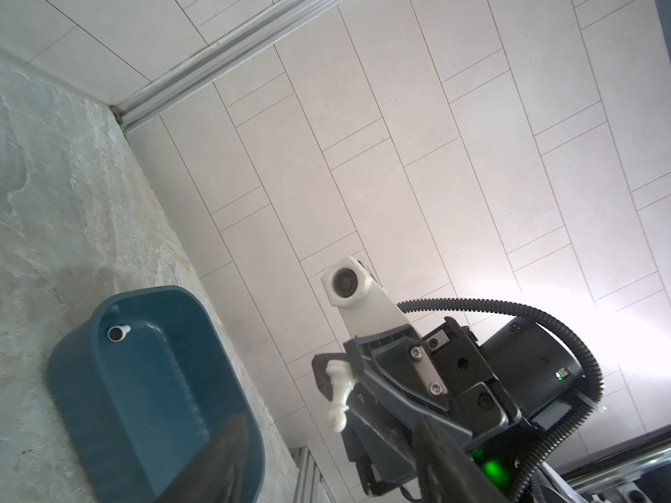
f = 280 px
Which one's further back, the spot at pixel 565,160 or the spot at pixel 119,468?
spot at pixel 565,160
Does the spot at pixel 367,164 lie beyond 100 cm of the camera?
no
So how far away from us is the dark blue bin at 71,382 in this picture? In centimeters, please. Digits only.
21.3
Is the spot at pixel 183,385 farther from the camera than the spot at pixel 148,171?
no
which one closer to camera, the spot at pixel 56,265 or the spot at pixel 108,466?
spot at pixel 108,466
Checking: how far is the spot at pixel 56,265 from the dark blue bin at 71,382? In centimeters, please. Digits only.
13.1
